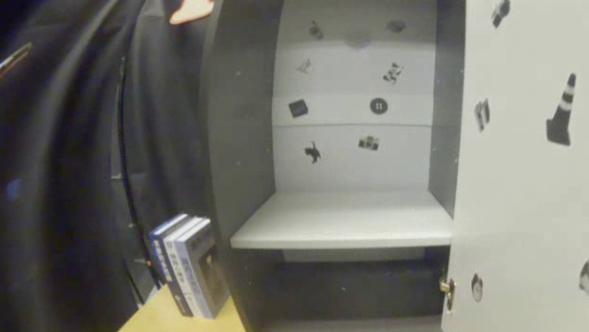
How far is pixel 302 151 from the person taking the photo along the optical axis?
698mm

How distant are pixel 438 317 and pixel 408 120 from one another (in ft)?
1.517

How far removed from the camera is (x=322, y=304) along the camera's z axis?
0.522 m

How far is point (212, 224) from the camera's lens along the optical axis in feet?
1.414

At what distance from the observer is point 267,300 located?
0.543 m

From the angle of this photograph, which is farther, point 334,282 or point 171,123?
point 171,123

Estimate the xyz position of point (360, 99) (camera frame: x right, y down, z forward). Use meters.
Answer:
(0.132, -0.167, 0.656)

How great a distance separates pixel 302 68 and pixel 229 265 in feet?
1.591

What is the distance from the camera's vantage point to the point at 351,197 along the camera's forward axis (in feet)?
1.983

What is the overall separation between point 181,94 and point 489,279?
82.1 cm

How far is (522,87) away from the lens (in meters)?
0.207

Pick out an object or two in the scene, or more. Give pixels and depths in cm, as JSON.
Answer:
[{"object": "dark grey cabinet", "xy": [235, 105], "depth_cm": 50.1}, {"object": "pale shelf", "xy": [343, 224], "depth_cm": 46.3}]

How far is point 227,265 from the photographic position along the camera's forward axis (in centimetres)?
43.2

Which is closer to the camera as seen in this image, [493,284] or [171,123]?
[493,284]

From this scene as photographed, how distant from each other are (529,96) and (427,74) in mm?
459

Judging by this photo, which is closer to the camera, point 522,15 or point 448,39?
point 522,15

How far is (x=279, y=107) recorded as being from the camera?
2.284 feet

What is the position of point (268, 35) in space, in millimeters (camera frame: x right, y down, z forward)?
(-84, -317, 622)
